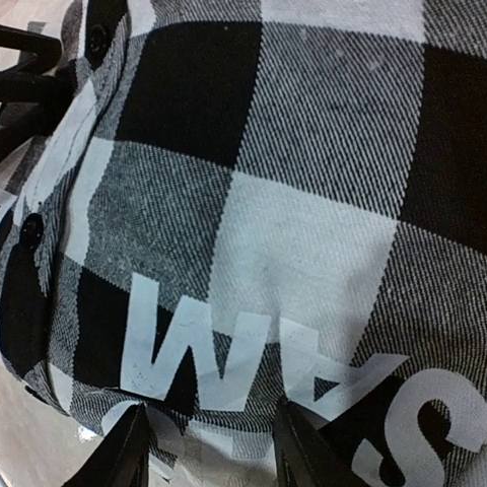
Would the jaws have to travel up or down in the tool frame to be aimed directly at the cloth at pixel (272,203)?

up

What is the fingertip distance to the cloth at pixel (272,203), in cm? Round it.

6

